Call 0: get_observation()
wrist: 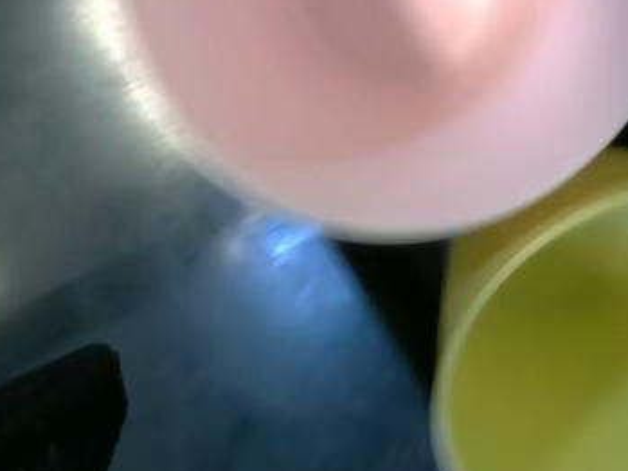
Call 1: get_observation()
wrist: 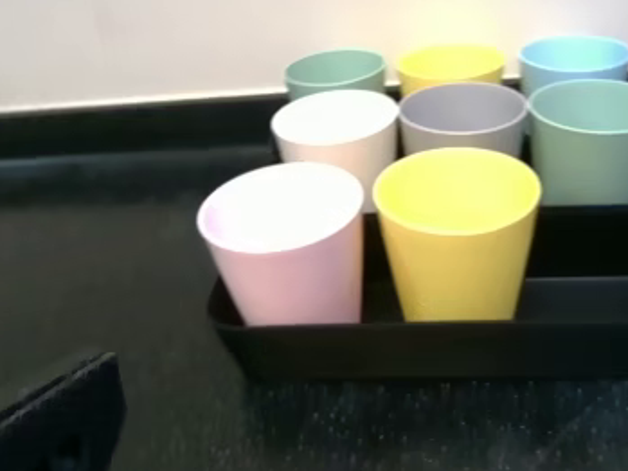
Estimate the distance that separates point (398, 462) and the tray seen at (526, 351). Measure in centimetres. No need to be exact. Roughly 8 cm in a straight line.
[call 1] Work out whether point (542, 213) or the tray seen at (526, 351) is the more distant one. Point (542, 213), by depth.
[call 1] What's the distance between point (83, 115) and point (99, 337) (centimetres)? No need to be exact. Looks like 30 cm.
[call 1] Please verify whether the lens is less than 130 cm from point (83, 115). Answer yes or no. Yes
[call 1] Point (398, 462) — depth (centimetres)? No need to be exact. Maybe 27 cm.
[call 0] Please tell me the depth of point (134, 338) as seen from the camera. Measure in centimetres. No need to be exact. 20 cm from the camera.
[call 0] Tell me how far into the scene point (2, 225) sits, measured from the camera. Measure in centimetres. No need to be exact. Roughly 19 cm from the viewpoint.
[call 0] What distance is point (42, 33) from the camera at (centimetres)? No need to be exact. About 17 cm.
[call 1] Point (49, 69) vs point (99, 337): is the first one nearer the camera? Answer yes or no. No
